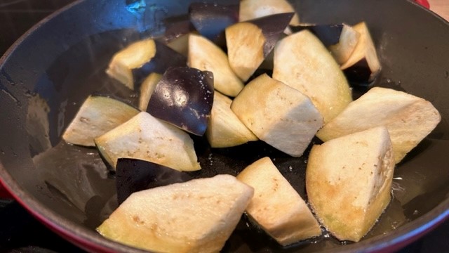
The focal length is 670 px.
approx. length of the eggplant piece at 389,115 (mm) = 58
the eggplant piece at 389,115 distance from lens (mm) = 315
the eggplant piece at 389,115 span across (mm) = 34
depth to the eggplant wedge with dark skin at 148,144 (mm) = 312
